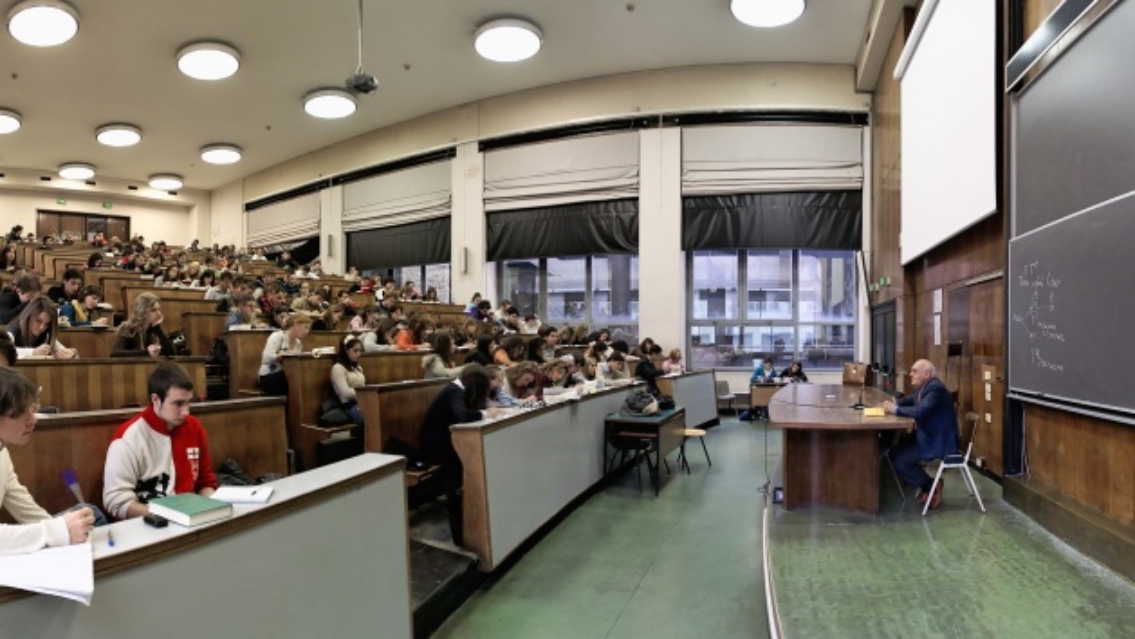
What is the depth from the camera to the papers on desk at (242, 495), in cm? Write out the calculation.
Opposite edges: (211, 494), (273, 494)
True span across the line of sight ≈ 18.3 cm
Span in the image = 273 - 211 = 62 px
Focal length ≈ 630 px
Depth = focal length * true span / span in the image = 630 * 18.3 / 62 = 186.0 cm
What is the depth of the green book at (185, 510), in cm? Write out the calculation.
Opposite edges: (148, 510), (233, 510)
True span across the line of sight ≈ 22.3 cm
Span in the image = 233 - 148 = 85 px
Depth = focal length * true span / span in the image = 630 * 22.3 / 85 = 165.3 cm
